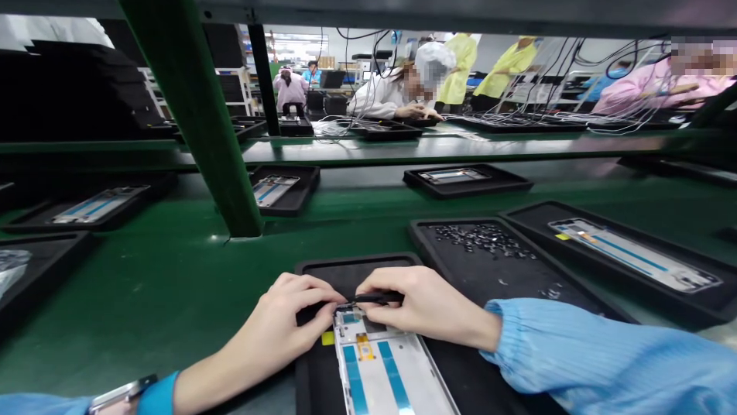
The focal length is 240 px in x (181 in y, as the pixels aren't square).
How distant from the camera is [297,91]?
146.56 inches

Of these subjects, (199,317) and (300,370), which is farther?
(199,317)

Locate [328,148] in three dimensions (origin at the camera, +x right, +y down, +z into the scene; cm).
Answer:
(-15.7, -29.8, 91.1)

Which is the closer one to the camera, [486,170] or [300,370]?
[300,370]

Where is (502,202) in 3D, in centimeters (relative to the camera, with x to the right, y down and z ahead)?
(26.1, -1.5, 51.6)

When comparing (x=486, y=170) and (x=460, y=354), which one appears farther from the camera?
(x=486, y=170)

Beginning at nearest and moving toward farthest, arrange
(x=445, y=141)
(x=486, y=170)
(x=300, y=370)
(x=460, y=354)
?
(x=300, y=370) < (x=460, y=354) < (x=486, y=170) < (x=445, y=141)

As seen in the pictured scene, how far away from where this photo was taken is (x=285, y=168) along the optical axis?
598 millimetres

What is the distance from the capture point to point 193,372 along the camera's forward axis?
0.529 ft

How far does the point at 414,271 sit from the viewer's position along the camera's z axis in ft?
0.725

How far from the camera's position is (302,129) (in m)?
0.944

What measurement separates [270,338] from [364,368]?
8.4 cm

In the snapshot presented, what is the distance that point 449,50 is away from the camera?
43.09 inches

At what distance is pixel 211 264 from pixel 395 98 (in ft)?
4.542

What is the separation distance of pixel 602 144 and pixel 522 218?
1.303m

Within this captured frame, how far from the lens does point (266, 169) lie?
0.586m

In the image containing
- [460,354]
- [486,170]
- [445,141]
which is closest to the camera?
[460,354]

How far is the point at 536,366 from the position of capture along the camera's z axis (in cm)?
17.8

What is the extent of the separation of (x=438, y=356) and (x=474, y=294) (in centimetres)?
9.5

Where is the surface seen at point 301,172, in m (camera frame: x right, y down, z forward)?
(-0.169, -0.117, 0.587)

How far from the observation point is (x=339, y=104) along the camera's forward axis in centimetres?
308.6

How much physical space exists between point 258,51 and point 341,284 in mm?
896

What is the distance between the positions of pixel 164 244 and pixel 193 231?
4.6 centimetres
